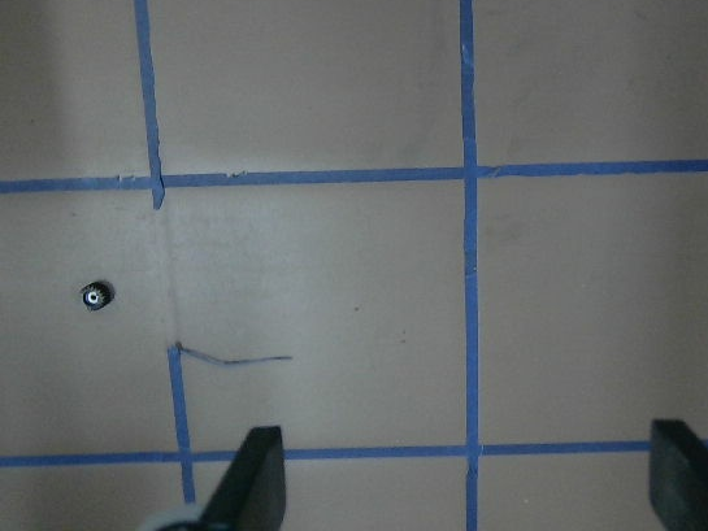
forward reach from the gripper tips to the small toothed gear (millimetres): 322
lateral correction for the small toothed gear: left
